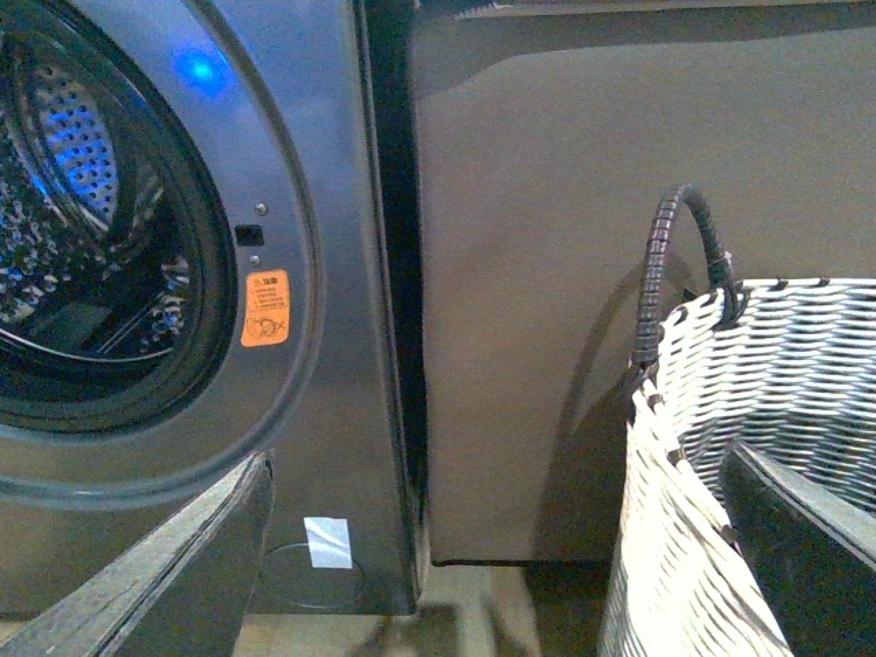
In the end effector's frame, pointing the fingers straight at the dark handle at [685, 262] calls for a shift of 165 millimetres to the right and 77 millimetres down.
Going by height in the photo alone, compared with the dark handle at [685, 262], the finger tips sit lower.
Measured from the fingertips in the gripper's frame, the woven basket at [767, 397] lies 250 millimetres to the right, 187 millimetres down and 270 millimetres forward.
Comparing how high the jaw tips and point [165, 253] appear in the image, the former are lower.
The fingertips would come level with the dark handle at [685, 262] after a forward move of 283 millimetres.
